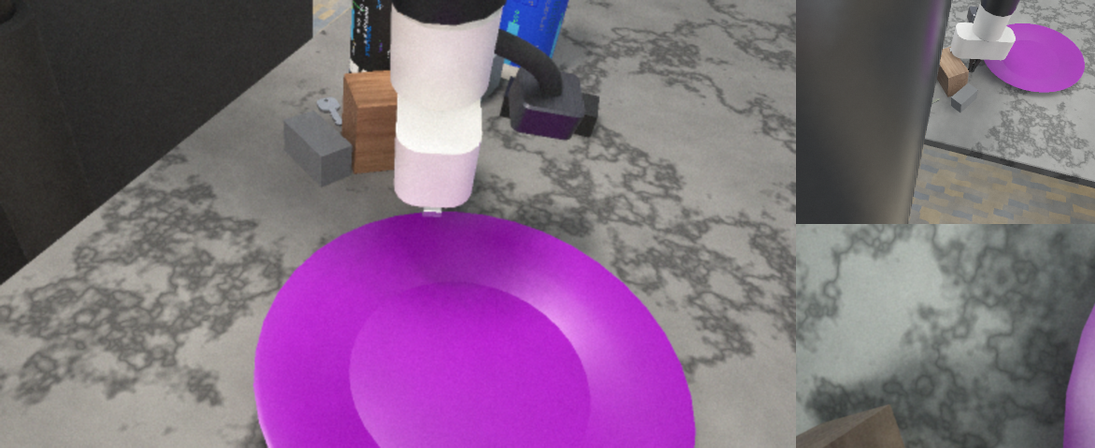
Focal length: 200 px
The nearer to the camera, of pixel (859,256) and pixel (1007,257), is pixel (1007,257).
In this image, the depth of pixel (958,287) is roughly 9.0 centimeters.
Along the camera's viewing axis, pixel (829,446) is 7.1 centimeters out.
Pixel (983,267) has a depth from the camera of 8.6 centimeters.
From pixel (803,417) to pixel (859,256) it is 9.6 centimeters.
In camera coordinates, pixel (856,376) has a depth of 11.0 centimeters.
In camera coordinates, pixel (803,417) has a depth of 12.3 centimeters.
